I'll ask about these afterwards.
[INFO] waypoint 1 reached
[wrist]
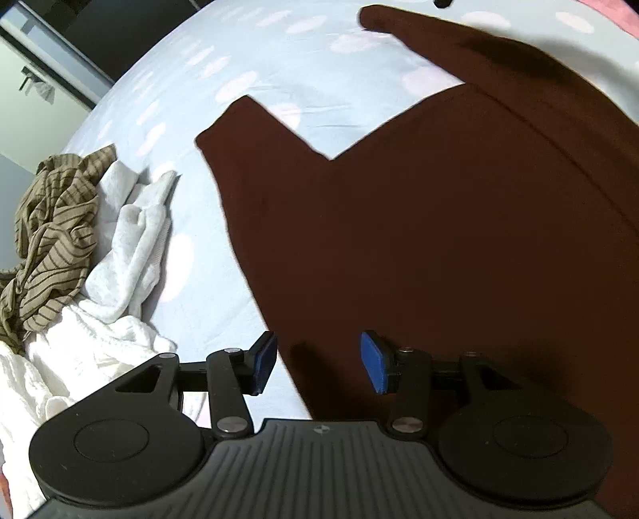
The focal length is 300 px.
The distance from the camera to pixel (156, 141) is 39.9 centimetres.
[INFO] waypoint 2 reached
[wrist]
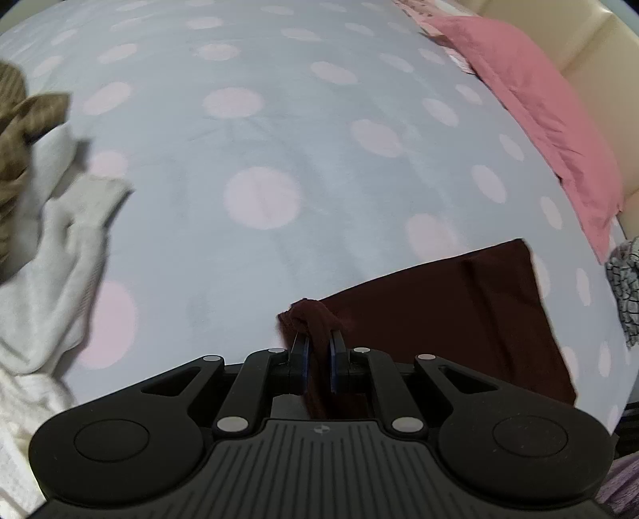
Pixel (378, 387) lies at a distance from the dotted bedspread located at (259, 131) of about 29.3 centimetres.
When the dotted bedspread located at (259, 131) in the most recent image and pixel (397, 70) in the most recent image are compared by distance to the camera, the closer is the dotted bedspread located at (259, 131) in the most recent image.
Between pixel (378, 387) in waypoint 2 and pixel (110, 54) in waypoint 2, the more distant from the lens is pixel (110, 54) in waypoint 2.
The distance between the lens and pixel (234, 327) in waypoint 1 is 22.2 centimetres.
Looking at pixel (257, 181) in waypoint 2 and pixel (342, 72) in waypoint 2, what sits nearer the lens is pixel (257, 181) in waypoint 2.
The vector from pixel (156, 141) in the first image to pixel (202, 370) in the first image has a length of 45.0 centimetres.
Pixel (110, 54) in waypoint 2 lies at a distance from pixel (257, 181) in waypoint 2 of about 38.6 centimetres.
